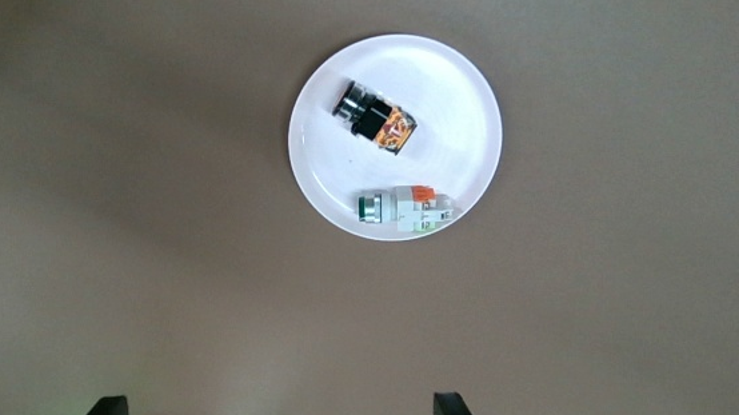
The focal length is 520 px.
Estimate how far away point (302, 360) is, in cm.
57.0
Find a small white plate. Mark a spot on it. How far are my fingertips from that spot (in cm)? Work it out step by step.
Where the fingertips would meet: pixel (281, 403), depth: about 16.4 cm
Small white plate: pixel (452, 150), depth: about 45.9 cm
Forward = object depth - fingertip depth = 45.9 - 16.4 = 29.5 cm
Right of the fingertips: about 13.3 cm
Down from the fingertips: about -11.8 cm
Total distance = sqrt(forward^2 + right^2 + down^2) = sqrt(29.5^2 + 13.3^2 + (-11.8)^2) = 34.4 cm
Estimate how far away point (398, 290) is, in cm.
52.4
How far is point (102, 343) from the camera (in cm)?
58.9
